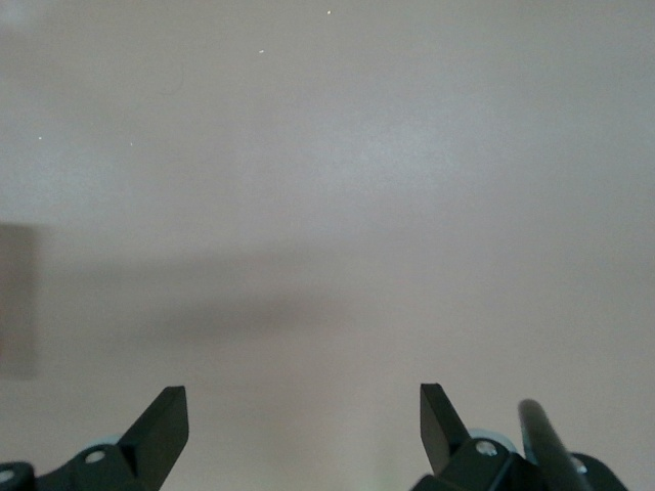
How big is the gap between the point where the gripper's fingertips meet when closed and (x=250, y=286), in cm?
47.0

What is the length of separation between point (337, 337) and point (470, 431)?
26.3 centimetres

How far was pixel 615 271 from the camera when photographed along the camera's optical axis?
0.62 metres

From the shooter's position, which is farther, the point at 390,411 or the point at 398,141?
the point at 390,411

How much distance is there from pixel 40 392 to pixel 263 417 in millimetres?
366

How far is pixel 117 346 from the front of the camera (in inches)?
24.87

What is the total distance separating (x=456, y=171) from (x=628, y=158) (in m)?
0.26

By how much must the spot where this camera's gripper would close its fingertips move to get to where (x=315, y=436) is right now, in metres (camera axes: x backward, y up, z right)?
(-0.484, -0.251, -0.013)

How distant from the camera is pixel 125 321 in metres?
0.63

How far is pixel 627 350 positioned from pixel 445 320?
302mm

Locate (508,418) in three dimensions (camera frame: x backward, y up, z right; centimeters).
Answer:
(-64.6, -28.3, 29.2)

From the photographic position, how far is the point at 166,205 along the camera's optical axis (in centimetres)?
60.6

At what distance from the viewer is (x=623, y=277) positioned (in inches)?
24.41

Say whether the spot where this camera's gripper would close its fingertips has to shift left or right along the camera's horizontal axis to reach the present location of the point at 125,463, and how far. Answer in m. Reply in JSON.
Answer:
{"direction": "left", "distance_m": 0.042}

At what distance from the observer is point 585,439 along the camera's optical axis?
65.0 cm

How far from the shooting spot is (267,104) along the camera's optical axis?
0.59m

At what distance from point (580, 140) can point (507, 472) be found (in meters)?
0.64

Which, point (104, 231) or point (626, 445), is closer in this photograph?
point (104, 231)

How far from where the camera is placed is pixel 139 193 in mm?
604

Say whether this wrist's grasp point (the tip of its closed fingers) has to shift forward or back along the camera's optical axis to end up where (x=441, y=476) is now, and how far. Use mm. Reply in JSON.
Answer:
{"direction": "back", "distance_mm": 70}

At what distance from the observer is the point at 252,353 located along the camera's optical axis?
0.63m

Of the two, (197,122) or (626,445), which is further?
(626,445)

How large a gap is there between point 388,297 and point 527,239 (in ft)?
0.77

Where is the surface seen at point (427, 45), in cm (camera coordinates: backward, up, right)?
(-57.9, 29.7, 14.3)

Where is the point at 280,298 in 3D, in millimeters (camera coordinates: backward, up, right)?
(-622, -80, -77)
